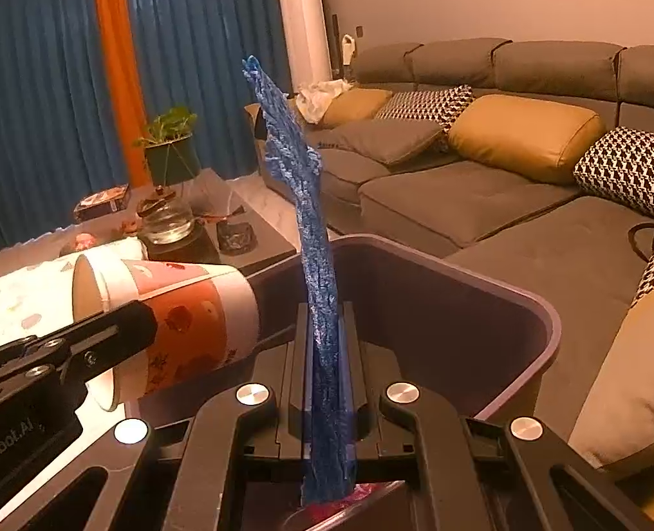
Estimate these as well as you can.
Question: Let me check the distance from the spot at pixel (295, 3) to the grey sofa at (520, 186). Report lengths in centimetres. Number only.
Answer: 251

